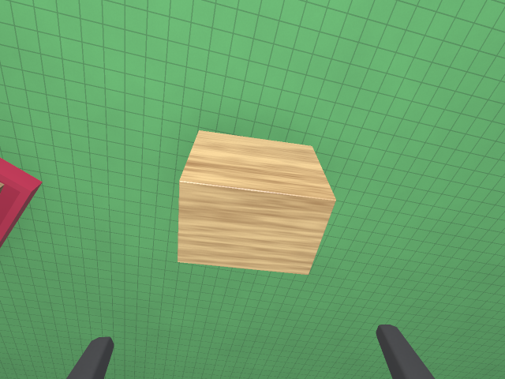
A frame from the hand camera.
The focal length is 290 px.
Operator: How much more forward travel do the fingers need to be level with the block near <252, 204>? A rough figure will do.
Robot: 3 in.
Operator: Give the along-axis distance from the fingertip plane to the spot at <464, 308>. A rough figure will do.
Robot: 5 in.
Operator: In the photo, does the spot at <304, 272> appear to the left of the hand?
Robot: Nope.
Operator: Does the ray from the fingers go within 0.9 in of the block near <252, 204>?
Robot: Yep.
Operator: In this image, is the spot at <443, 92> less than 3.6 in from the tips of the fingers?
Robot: Nope.
